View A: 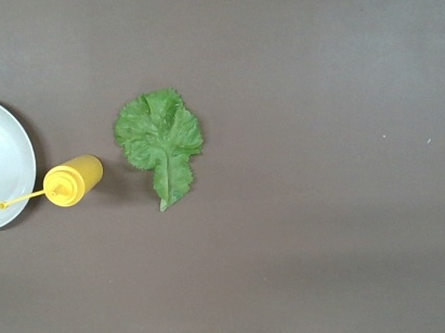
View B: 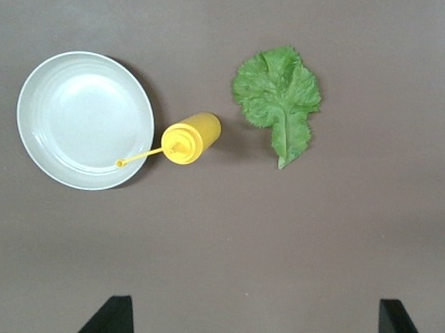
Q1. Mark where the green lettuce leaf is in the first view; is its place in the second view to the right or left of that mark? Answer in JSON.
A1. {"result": "right"}

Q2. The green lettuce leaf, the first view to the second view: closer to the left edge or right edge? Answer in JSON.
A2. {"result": "right edge"}

